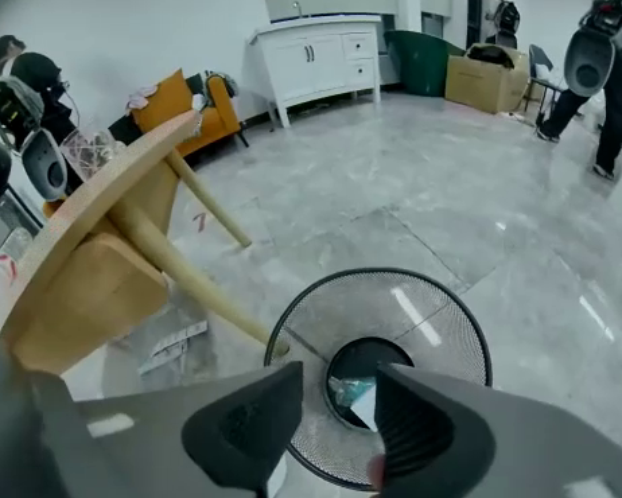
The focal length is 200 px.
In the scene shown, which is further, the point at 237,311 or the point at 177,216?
the point at 177,216

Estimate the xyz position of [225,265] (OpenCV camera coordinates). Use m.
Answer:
(-0.300, 0.056, 0.702)

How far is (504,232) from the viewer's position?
1.659 feet

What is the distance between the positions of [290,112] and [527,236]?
85.13 inches

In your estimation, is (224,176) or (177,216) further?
(224,176)

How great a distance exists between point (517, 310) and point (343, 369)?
47.5 centimetres

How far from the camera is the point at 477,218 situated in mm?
569

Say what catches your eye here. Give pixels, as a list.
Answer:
- bin (453, 330)

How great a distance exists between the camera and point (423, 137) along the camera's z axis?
1027 millimetres

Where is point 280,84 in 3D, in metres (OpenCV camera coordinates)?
(-0.266, -1.275, 1.378)

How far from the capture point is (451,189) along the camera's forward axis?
2.265 feet

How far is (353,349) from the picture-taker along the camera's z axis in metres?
0.417

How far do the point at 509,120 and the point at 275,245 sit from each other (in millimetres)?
2180

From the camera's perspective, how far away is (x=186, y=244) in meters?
0.858

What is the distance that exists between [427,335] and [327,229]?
44.8 centimetres

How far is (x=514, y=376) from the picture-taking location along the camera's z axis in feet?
0.883

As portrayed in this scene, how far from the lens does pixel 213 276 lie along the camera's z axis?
68.3cm

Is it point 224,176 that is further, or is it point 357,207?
point 224,176
